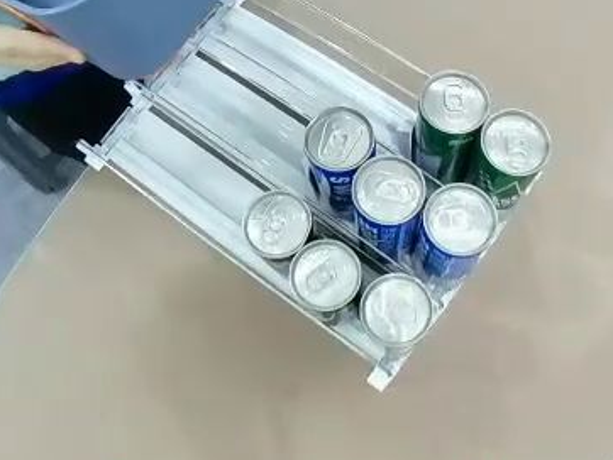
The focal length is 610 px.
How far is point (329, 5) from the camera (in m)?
0.591
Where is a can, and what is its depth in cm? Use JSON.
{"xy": [452, 104], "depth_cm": 42.0}
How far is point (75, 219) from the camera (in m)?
0.602
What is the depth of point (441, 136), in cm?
42.6
